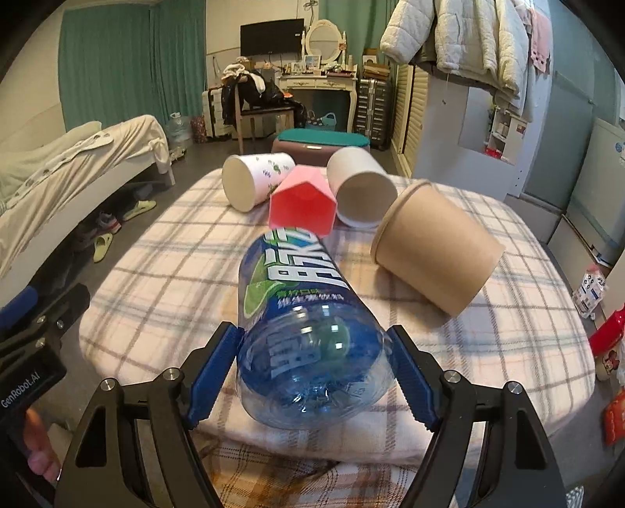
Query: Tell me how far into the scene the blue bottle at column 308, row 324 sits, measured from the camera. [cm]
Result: 9.0
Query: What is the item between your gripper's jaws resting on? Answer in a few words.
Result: A checked cloth surface
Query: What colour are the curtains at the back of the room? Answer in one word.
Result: Green
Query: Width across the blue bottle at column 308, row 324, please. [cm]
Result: 5.7
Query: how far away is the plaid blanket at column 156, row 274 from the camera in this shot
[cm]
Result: 21.0
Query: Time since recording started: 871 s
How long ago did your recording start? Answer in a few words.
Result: 871 seconds ago
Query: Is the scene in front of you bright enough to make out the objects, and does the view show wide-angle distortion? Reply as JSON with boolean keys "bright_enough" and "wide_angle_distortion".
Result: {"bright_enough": true, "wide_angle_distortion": true}
